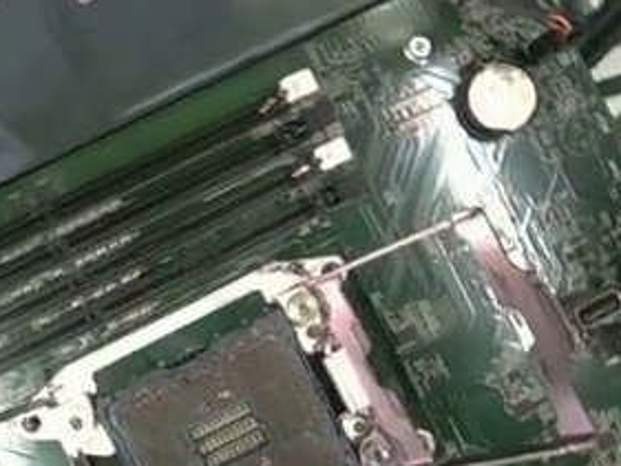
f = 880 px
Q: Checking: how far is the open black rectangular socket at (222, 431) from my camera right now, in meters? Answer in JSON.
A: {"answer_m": 0.24}
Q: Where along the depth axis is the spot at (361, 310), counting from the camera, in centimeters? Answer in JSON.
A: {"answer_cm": 25}
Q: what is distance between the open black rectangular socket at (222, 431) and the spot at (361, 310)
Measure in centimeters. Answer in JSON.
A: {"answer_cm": 5}
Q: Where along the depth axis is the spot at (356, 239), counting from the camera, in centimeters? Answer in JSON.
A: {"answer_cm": 26}
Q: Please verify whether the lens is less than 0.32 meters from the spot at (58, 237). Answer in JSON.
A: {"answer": true}
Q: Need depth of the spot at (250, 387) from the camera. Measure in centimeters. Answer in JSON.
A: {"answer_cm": 24}
